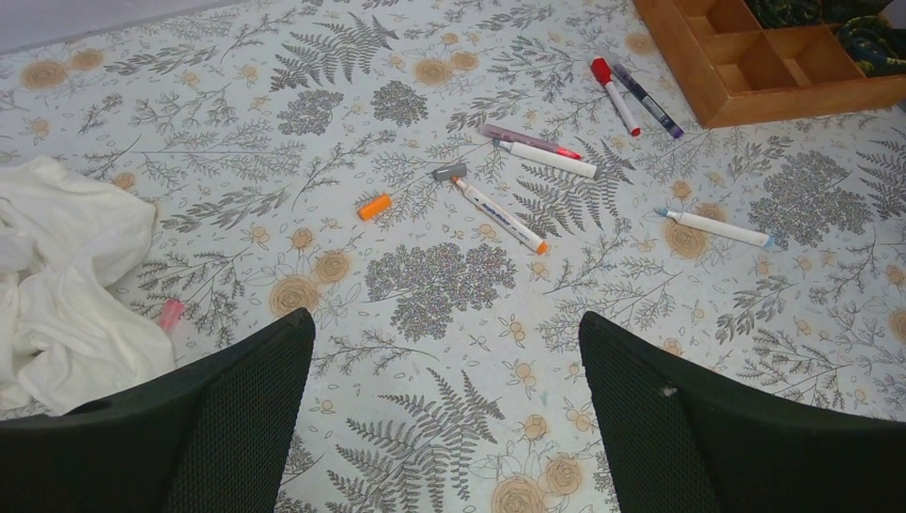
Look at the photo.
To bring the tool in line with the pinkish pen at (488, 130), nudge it right.
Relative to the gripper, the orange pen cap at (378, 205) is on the left.
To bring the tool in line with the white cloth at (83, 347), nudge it left.
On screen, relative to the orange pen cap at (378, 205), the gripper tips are lower.
